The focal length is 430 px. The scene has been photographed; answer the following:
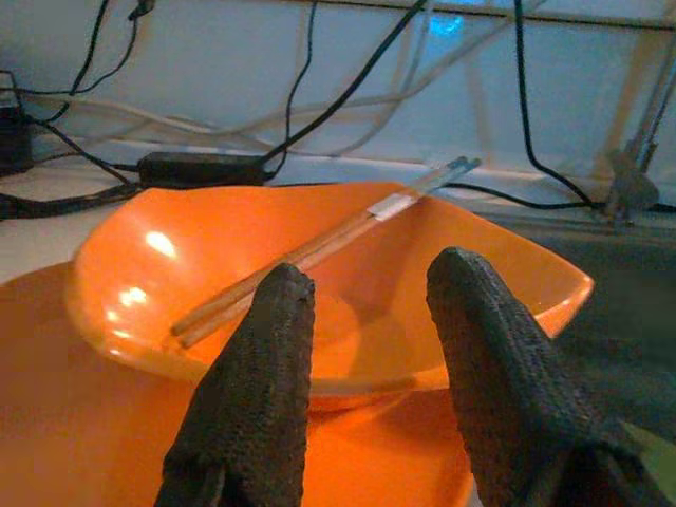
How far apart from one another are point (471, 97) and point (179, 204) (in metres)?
0.361

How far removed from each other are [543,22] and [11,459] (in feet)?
1.705

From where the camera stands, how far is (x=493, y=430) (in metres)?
0.064

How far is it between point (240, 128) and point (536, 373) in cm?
47.1

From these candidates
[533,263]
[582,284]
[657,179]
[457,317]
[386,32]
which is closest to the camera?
[457,317]

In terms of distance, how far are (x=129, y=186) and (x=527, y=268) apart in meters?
0.387

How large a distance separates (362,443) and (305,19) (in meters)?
0.413

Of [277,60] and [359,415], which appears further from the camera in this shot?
[277,60]

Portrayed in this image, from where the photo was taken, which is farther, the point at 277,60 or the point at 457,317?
the point at 277,60

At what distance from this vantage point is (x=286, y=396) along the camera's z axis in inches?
2.53

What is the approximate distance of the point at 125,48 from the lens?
0.454 m

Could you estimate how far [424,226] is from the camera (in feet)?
0.797

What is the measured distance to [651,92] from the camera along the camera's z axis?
42.1cm

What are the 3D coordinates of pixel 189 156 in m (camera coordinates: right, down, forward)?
(-0.167, -0.107, 0.471)

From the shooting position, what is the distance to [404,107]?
0.475 meters

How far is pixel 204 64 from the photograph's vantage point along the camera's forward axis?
1.499 ft

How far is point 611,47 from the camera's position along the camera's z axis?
1.416 feet

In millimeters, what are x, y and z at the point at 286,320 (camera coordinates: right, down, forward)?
(-10, 12, 79)

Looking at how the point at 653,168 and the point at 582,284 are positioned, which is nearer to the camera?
the point at 582,284

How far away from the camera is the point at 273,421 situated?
6.0cm

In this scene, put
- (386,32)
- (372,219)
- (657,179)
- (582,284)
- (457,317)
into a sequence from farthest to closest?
(657,179) → (386,32) → (372,219) → (582,284) → (457,317)

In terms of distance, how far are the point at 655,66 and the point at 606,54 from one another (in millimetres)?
53

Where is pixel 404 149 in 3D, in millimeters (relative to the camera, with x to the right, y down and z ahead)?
(74, -121, 497)
